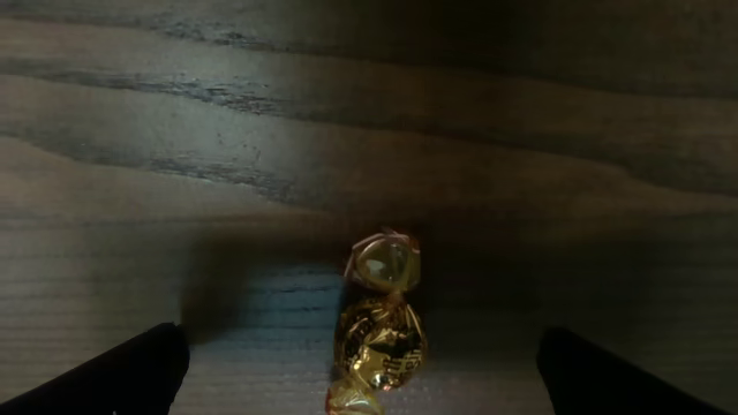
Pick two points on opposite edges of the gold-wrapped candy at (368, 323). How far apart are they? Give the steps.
Actual size ≈ 2.1 cm
Edges: (337, 319), (422, 330)
Apparent size = √((422 − 337)² + (330 − 319)²) = 86 px
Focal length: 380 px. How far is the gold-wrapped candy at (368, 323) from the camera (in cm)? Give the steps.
Depth = focal length × actual size / apparent size = 380 × 2.1 / 86 = 9.3 cm
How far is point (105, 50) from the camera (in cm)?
7.9
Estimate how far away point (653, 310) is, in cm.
9.9
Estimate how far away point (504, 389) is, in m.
0.11
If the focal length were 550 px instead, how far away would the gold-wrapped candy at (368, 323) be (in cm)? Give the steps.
Depth = focal length × actual size / apparent size = 550 × 2.1 / 86 = 13.4 cm
